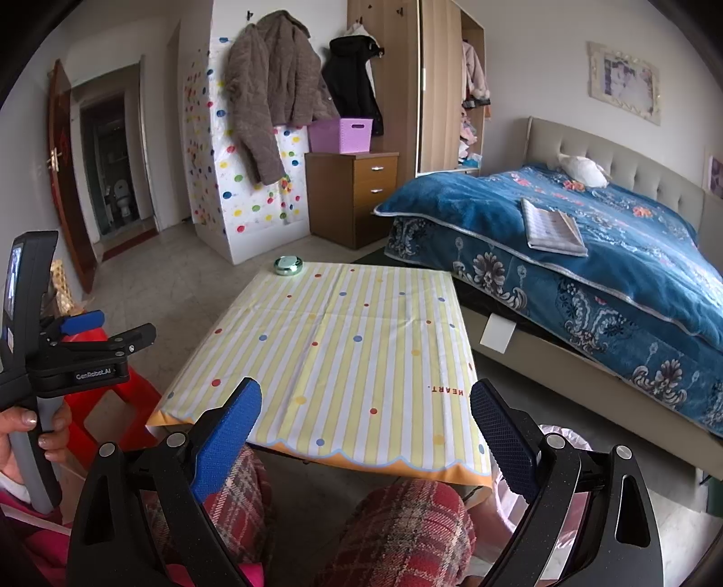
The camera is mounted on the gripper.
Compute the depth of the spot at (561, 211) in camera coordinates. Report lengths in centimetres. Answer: 69cm.
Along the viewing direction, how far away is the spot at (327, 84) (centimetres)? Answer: 134cm.
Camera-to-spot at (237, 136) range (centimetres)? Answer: 120cm.
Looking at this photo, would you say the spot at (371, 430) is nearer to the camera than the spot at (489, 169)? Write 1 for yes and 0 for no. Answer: 1
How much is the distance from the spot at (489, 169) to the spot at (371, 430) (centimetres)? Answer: 270cm.
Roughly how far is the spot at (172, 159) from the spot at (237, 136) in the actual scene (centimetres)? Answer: 172cm.
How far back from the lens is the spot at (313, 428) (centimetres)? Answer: 32cm.
